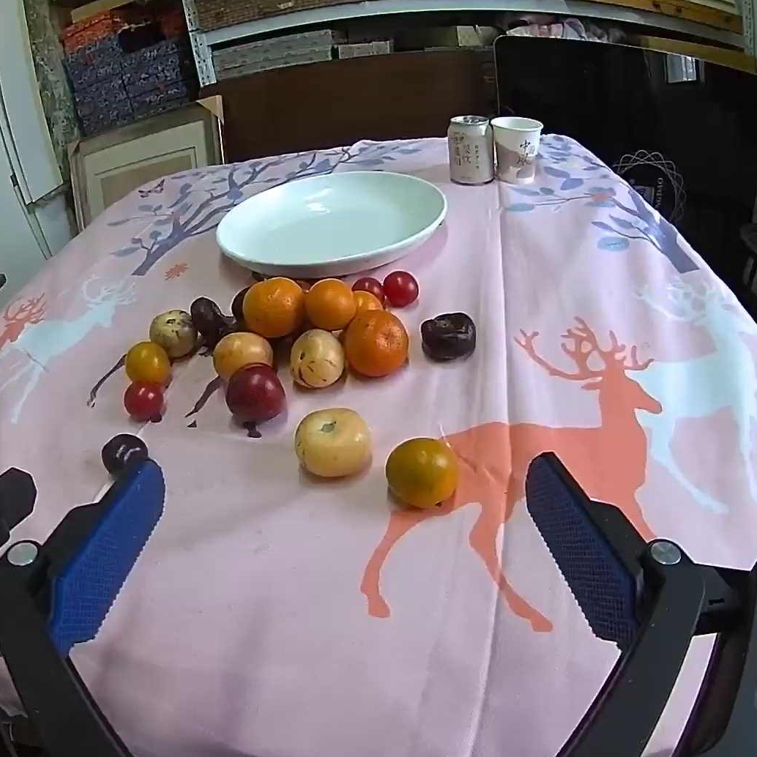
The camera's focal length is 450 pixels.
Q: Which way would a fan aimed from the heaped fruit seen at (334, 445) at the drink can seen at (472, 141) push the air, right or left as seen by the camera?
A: right
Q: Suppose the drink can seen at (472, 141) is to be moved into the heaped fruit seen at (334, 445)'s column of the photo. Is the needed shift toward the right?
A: no
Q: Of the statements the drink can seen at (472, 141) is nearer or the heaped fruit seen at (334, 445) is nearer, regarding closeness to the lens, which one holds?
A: the heaped fruit is nearer
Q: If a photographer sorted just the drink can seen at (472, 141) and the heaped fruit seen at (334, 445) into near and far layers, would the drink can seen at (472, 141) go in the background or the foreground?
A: the background
